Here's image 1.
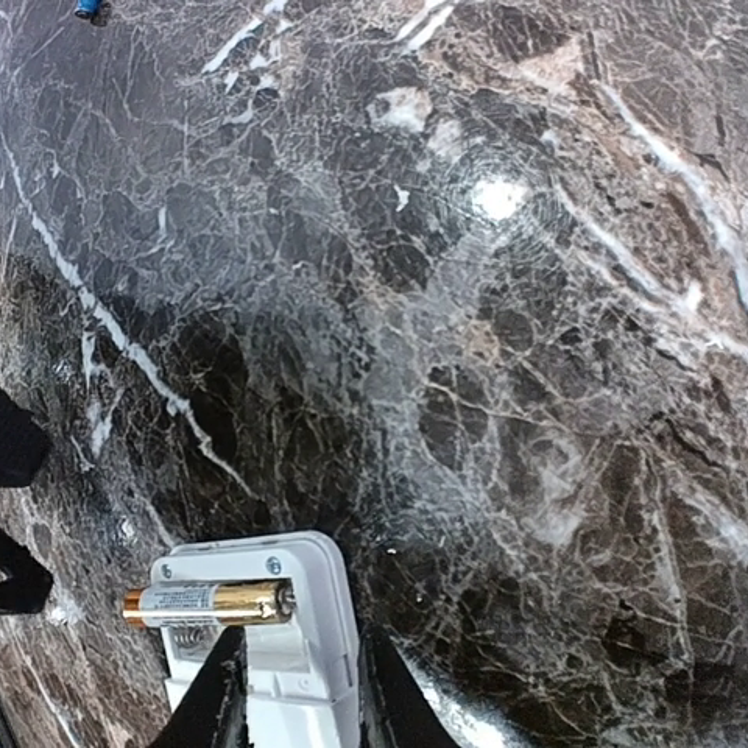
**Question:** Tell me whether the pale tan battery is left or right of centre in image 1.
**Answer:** left

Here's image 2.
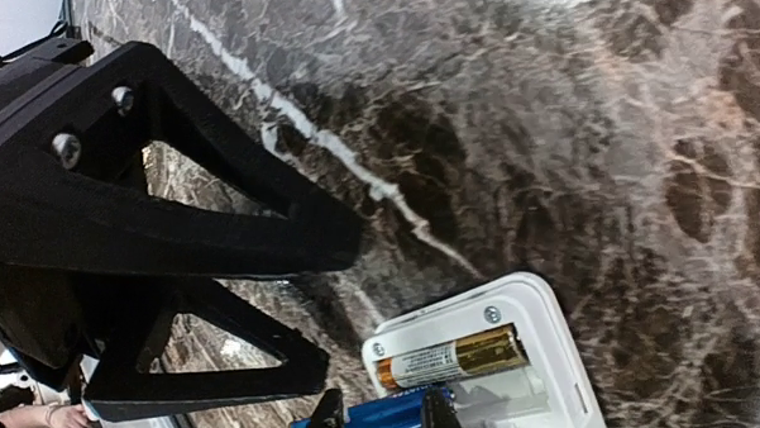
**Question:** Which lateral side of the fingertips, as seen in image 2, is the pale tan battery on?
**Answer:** right

